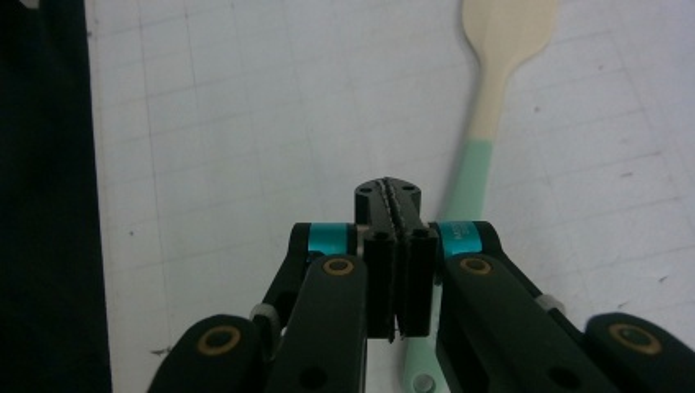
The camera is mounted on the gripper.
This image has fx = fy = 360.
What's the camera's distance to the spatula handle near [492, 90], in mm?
152
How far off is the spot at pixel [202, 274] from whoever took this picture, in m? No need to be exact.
0.15
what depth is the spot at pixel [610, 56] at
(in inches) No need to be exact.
6
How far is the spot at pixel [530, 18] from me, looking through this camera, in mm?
157
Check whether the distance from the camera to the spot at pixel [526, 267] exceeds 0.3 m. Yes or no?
no
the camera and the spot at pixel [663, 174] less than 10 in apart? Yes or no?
yes
